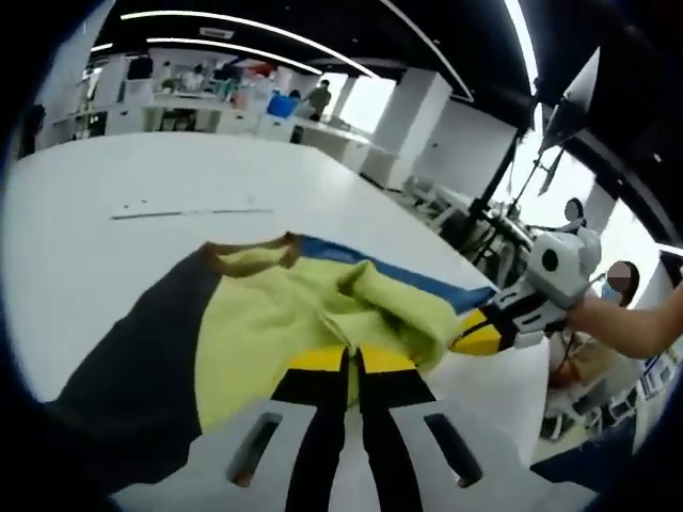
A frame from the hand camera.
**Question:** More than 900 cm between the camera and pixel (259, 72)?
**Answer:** no

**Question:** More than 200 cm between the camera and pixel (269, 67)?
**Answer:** yes

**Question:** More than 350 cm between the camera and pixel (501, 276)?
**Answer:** no

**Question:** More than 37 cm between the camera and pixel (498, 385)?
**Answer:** no

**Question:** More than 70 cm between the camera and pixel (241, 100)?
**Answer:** yes

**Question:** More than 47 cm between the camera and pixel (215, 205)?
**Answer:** no

